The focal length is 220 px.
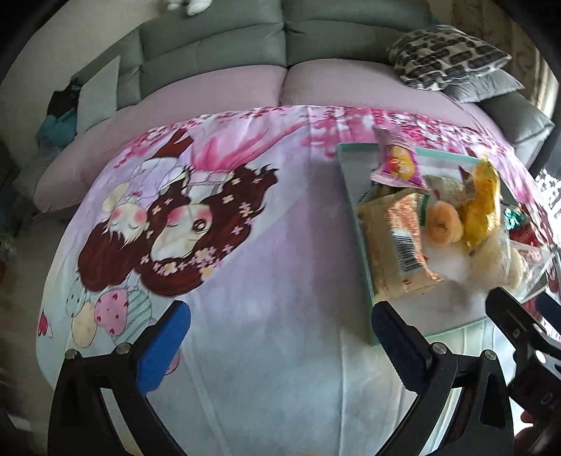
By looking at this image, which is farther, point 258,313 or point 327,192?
point 327,192

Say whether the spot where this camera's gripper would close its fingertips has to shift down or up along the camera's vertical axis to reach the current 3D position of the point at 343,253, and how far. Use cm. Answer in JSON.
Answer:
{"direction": "up", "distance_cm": 2.4}

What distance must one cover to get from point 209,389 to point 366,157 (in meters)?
0.316

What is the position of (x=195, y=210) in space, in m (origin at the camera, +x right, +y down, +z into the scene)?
(-0.105, -0.039, 0.253)

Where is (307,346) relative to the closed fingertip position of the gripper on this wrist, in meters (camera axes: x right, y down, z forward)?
(0.023, 0.051, 0.030)

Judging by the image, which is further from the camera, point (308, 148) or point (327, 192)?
point (308, 148)

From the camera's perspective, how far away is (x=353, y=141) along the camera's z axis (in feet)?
0.948

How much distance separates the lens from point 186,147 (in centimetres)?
31.8

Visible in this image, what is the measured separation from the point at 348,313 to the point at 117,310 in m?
0.249

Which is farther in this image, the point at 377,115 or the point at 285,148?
the point at 377,115

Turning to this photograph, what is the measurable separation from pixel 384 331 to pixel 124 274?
10.69 inches

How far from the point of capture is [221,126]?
0.349 meters

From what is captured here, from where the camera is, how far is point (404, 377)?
65 mm

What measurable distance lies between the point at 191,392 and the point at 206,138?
0.366m

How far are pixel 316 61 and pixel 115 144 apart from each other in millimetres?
809

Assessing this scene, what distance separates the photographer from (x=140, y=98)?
795 millimetres

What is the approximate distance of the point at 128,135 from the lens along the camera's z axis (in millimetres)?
485

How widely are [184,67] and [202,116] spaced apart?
657 mm

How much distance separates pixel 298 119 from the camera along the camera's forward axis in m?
0.339

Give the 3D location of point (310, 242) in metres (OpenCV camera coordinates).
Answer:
(0.031, 0.001, 0.212)

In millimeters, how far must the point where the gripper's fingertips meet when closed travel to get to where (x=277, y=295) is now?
59

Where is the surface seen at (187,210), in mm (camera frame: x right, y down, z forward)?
(-118, -39, 255)

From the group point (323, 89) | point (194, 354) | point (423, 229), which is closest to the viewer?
point (194, 354)

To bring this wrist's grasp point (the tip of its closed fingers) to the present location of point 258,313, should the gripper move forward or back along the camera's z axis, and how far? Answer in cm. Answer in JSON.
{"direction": "forward", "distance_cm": 5.0}

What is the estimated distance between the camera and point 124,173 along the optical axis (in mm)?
318

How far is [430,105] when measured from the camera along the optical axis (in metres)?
0.362

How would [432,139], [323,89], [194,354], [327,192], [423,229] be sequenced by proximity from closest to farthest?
[194,354] → [423,229] → [327,192] → [432,139] → [323,89]
